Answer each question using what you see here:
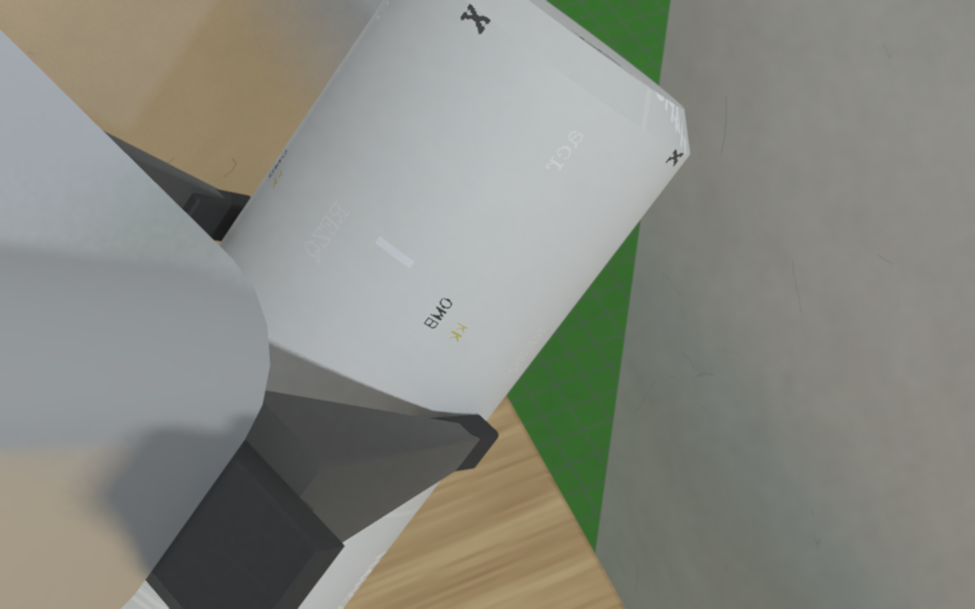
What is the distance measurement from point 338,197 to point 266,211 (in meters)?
0.019

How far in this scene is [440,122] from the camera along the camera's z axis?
22.0 centimetres

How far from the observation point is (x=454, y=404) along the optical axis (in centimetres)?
24.0

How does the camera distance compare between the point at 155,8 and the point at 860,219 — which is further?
the point at 860,219

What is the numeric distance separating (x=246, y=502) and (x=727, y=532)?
53.3 centimetres

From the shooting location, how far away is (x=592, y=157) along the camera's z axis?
0.222 metres

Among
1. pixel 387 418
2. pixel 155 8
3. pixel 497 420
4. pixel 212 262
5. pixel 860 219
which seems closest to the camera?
pixel 212 262

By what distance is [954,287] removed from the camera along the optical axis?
416 mm

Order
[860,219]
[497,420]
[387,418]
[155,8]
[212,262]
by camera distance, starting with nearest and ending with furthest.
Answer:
[212,262]
[387,418]
[155,8]
[860,219]
[497,420]

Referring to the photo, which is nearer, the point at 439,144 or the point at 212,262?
the point at 212,262

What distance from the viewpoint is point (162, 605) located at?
24.8cm

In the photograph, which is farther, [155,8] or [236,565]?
[155,8]

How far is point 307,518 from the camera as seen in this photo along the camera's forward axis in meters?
0.159

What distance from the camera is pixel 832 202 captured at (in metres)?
0.468

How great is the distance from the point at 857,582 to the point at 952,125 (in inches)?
9.07

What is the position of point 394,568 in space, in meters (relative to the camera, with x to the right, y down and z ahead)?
(-0.040, 0.112, 0.554)

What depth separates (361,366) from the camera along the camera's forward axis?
0.756 ft

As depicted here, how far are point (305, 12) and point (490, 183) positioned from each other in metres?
0.234

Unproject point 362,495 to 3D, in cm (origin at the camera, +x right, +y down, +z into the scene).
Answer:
(-1.8, 2.8, 19.1)

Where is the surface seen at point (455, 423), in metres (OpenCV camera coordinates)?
(-0.006, 0.021, 0.233)

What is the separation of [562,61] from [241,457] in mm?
91

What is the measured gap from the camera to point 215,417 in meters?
0.151
